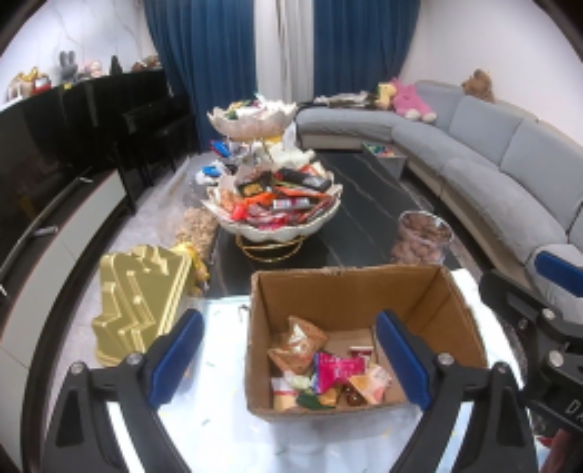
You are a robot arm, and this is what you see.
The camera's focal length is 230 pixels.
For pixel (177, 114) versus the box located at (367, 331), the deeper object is pixel (177, 114).
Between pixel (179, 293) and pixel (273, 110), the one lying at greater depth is pixel (273, 110).
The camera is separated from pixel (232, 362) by 30 centimeters.
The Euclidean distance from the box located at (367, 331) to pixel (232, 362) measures 21 centimeters.
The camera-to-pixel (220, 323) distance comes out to 36 centimeters.
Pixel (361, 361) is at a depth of 26 centimeters.
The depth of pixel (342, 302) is 28 centimeters.
